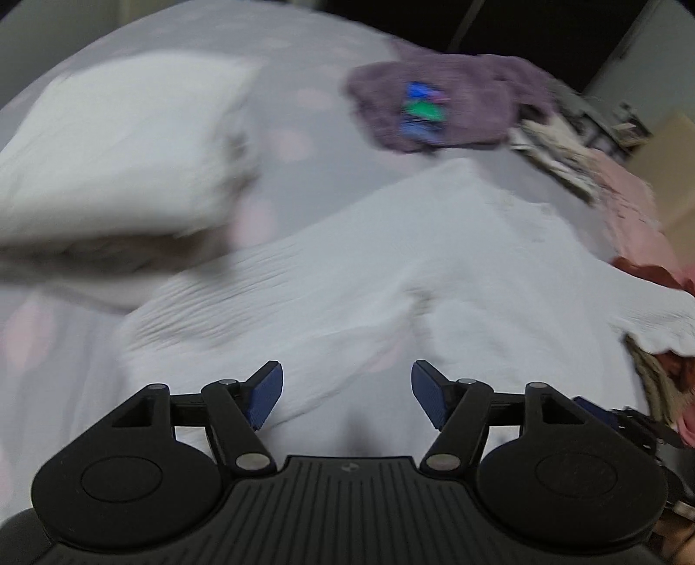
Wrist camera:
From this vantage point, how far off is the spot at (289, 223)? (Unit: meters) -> approx. 0.337 meters
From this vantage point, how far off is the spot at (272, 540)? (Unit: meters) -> approx. 0.040 meters
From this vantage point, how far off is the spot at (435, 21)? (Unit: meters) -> approx. 1.328 meters
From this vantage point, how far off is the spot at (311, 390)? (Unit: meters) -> approx. 0.264 meters
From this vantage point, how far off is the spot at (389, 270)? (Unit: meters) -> approx. 0.350 meters
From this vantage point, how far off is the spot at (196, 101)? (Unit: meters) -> approx. 0.199 meters
